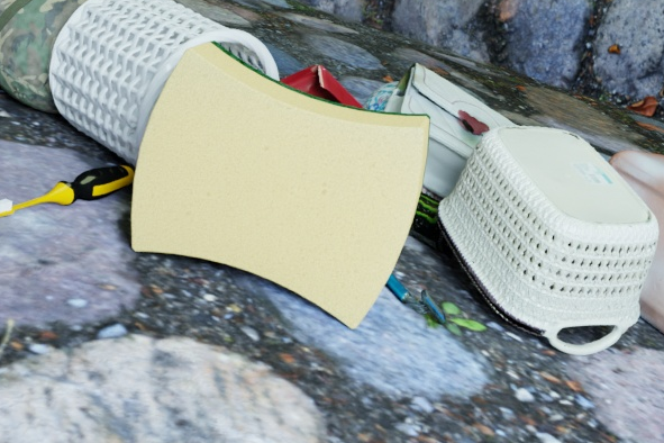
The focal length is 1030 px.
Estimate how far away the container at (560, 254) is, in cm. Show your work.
Opposite edges: (447, 196), (638, 319)
Real size across the line of sight ~ 24.4 cm
Apparent size = sqrt((638 - 447)**2 + (319 - 196)**2) = 227 px
Depth = focal length * real size / apparent size = 1030 * 24.4 / 227 = 110.7 cm
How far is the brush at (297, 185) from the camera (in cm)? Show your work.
Opposite edges: (143, 136), (411, 227)
Real size across the line of sight ~ 25.9 cm
Apparent size = sqrt((411 - 143)**2 + (227 - 136)**2) = 283 px
Depth = focal length * real size / apparent size = 1030 * 25.9 / 283 = 94.3 cm
